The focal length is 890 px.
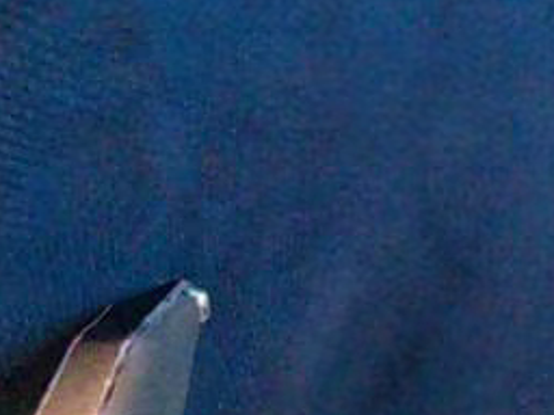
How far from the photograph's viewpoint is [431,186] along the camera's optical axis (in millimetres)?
133

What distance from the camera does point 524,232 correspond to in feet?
0.477

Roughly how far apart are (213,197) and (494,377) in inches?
2.68

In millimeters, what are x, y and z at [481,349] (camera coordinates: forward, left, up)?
(151, -35, -24)

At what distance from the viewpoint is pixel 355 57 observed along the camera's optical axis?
114 millimetres

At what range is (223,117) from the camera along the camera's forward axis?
0.110m

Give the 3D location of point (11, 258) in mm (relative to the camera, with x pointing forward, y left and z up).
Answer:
(97, 28, -5)

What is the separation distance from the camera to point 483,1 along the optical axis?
0.121 meters

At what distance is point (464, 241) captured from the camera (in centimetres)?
14.6

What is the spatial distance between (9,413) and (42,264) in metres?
0.018

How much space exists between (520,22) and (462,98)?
0.047 ft

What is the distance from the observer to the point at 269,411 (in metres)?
0.128

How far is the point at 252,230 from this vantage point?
0.398 ft

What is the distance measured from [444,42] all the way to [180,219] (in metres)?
0.045

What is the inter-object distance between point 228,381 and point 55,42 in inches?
2.15

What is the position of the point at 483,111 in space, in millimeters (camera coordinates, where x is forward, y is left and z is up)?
(130, -31, 15)

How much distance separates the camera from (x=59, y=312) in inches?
3.98
